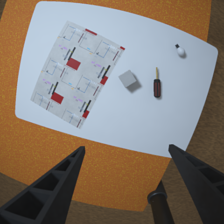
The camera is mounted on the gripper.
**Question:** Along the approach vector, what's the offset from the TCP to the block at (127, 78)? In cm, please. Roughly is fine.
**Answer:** 30 centimetres

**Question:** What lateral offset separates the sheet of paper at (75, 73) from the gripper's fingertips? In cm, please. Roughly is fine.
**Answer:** left: 14 centimetres

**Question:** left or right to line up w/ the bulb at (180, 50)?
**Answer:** right

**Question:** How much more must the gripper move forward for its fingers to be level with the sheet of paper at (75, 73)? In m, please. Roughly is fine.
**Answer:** 0.33 metres

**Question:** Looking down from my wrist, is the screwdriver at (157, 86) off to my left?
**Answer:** no

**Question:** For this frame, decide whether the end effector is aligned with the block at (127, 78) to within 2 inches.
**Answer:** no

